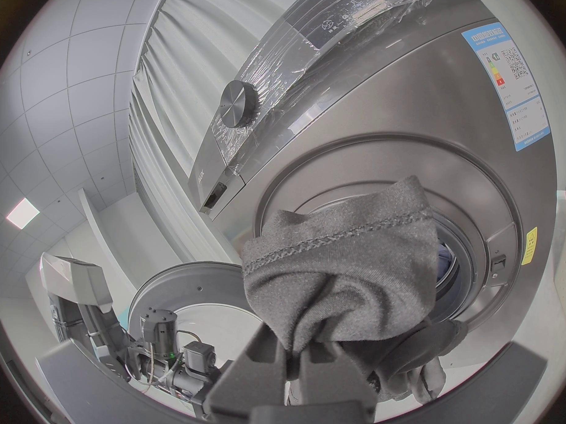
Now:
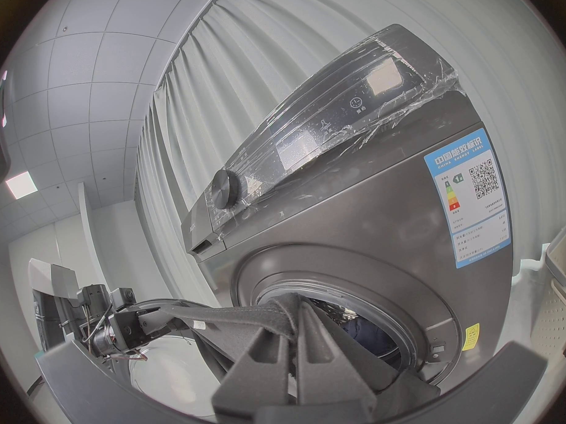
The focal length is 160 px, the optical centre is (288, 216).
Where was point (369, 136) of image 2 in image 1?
[406, 10]
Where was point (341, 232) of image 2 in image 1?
[396, 112]
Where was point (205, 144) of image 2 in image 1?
[197, 110]
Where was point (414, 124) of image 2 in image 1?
moved
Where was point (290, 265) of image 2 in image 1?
[330, 180]
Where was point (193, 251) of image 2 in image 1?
[204, 207]
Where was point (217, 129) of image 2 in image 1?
[207, 90]
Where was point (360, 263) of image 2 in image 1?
[421, 153]
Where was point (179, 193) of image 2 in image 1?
[180, 168]
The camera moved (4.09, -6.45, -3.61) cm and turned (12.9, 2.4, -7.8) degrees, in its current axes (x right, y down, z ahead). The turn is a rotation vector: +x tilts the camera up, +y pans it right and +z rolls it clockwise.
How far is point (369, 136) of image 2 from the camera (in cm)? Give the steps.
Match in image 1: (406, 10)
Lens distortion: too large to triangulate
Depth ≈ 11.5 cm
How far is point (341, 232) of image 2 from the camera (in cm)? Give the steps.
Match in image 1: (396, 112)
Lens distortion: too large to triangulate
Depth ≈ 15.9 cm
